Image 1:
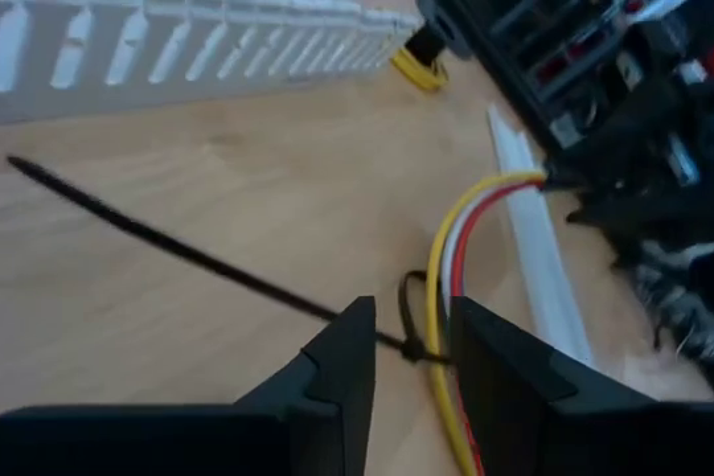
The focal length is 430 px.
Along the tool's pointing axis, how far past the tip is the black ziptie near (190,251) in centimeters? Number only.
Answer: 1.1
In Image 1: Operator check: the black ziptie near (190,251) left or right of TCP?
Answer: left
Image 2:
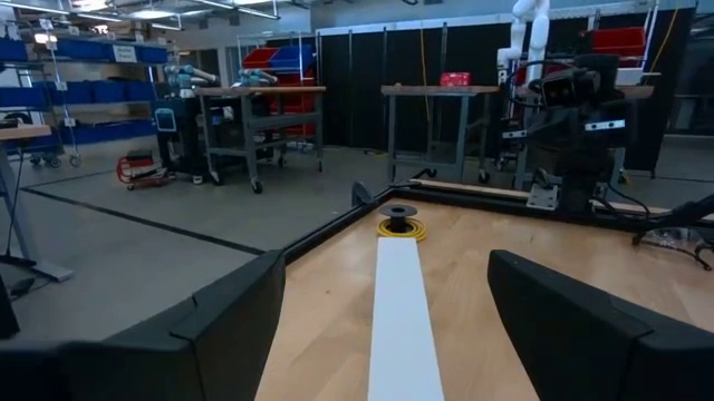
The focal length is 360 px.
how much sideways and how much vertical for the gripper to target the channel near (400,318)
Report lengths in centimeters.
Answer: right 2.2 / down 12.7
